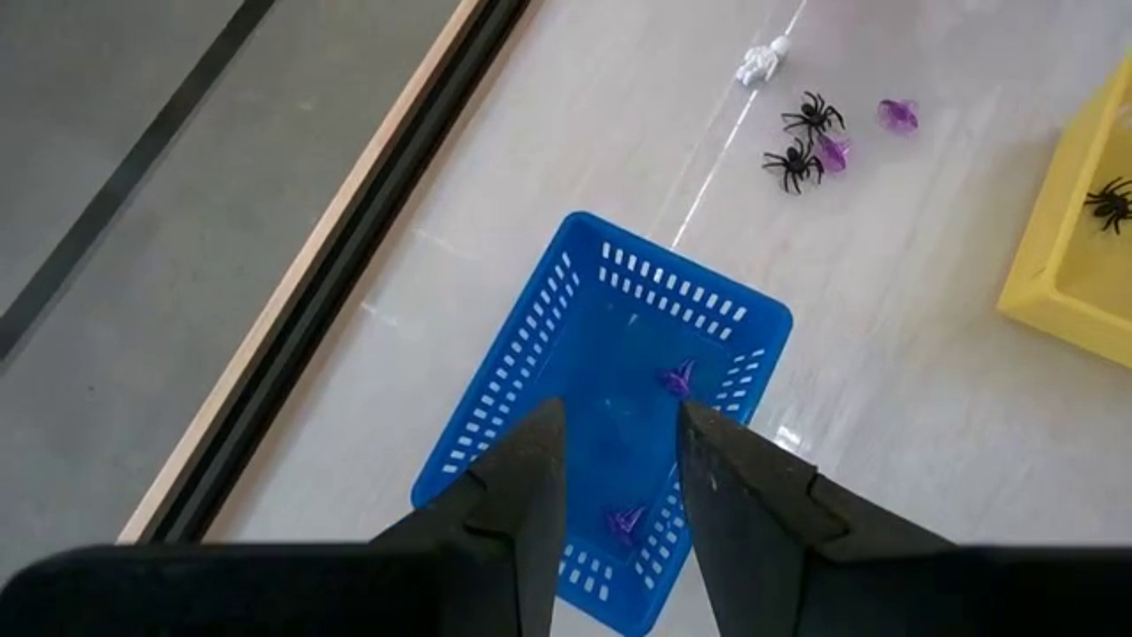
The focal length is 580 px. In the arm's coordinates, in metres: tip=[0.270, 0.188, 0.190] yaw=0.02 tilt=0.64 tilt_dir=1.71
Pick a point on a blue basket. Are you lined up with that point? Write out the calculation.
Blue basket: at (623, 312)
Where the gripper would land if it went straight down: (626, 467)
Gap right in the image ≈ 0.001 m
Gap up in the image ≈ 0.082 m
Image right, in the arm's axes = (cos(yaw), sin(yaw)) = (cos(0.02), sin(0.02)) = (1.000, 0.020)
Image up, in the arm's axes = (-sin(yaw), cos(yaw)) = (-0.020, 1.000)
Move = gap right × image right + gap up × image up = 0.001 × (1.000, 0.020) + 0.082 × (-0.020, 1.000) = (-0.001, 0.082) m
Goal = tip + move = (0.270, 0.188) + (-0.001, 0.082) = (0.269, 0.270) m
Length of the move = √((-0.001)² + 0.082²) = 0.082 m
Lined up (within 0.02 m)? 0.082 ≥ 0.02, so no
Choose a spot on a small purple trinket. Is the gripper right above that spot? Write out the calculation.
Small purple trinket: at (897, 117)
Where the gripper would land if it went straight down: (626, 467)
Gap right in the image ≈ 0.162 m
Gap up in the image ≈ 0.196 m
Image right, in the arm's axes = (cos(yaw), sin(yaw)) = (cos(0.02), sin(0.02)) = (1.000, 0.020)
Image up, in the arm's axes = (-sin(yaw), cos(yaw)) = (-0.020, 1.000)
Move = gap right × image right + gap up × image up = 0.162 × (1.000, 0.020) + 0.196 × (-0.020, 1.000) = (0.158, 0.199) m
Goal = tip + move = (0.270, 0.188) + (0.158, 0.199) = (0.428, 0.387) m
Length of the move = √(0.158² + 0.199²) = 0.254 m
Lined up (within 0.02 m)? 0.254 ≥ 0.02, so no
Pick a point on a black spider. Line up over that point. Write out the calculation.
Black spider: at (800, 160)
Where the gripper would land if it went straight down: (626, 467)
Gap right in the image ≈ 0.103 m
Gap up in the image ≈ 0.170 m
Image right, in the arm's axes = (cos(yaw), sin(yaw)) = (cos(0.02), sin(0.02)) = (1.000, 0.020)
Image up, in the arm's axes = (-sin(yaw), cos(yaw)) = (-0.020, 1.000)
Move = gap right × image right + gap up × image up = 0.103 × (1.000, 0.020) + 0.170 × (-0.020, 1.000) = (0.100, 0.172) m
Goal = tip + move = (0.270, 0.188) + (0.100, 0.172) = (0.370, 0.360) m
Length of the move = √(0.100² + 0.172²) = 0.199 m
Lined up already (within 0.02 m)? 0.199 ≥ 0.02, so no
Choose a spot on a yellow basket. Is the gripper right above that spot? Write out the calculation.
Yellow basket: at (1079, 264)
Where the gripper would land if it went straight down: (626, 467)
Gap right in the image ≈ 0.241 m
Gap up in the image ≈ 0.102 m
Image right, in the arm's axes = (cos(yaw), sin(yaw)) = (cos(0.02), sin(0.02)) = (1.000, 0.020)
Image up, in the arm's axes = (-sin(yaw), cos(yaw)) = (-0.020, 1.000)
Move = gap right × image right + gap up × image up = 0.241 × (1.000, 0.020) + 0.102 × (-0.020, 1.000) = (0.239, 0.107) m
Goal = tip + move = (0.270, 0.188) + (0.239, 0.107) = (0.509, 0.295) m
Length of the move = √(0.239² + 0.107²) = 0.262 m
Lined up (within 0.02 m)? 0.262 ≥ 0.02, so no
